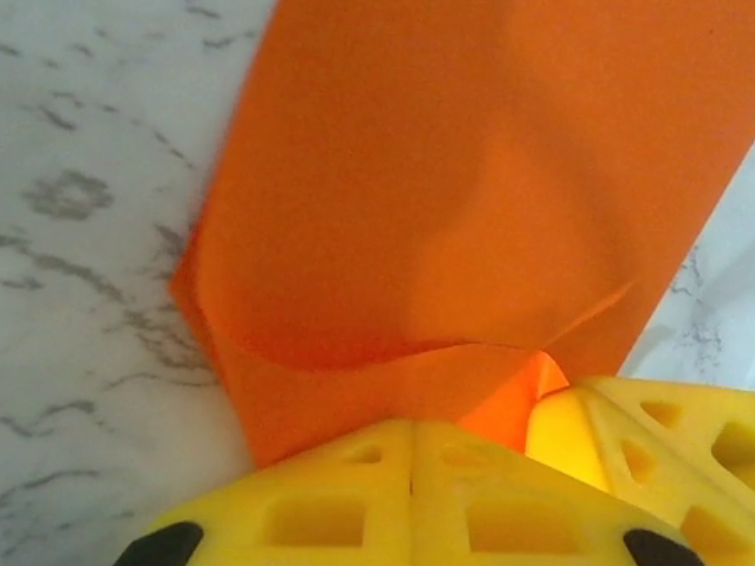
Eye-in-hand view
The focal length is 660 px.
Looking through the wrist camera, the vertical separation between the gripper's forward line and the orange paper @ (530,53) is 5 centimeters up.
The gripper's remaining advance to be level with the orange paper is 1 centimeter.
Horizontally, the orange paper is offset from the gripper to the right.
